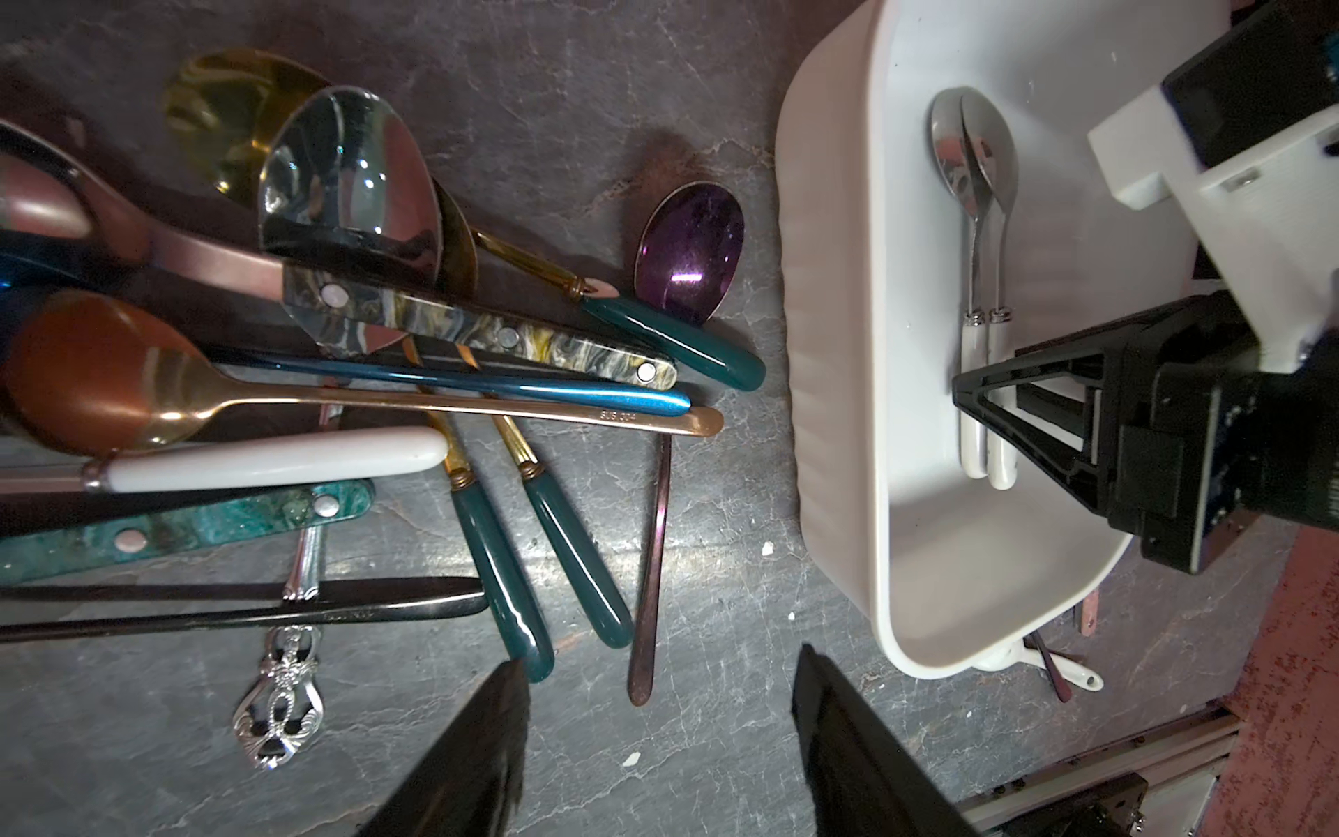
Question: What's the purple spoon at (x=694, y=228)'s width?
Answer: 3.5 centimeters

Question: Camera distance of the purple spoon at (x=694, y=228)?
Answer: 15.3 centimeters

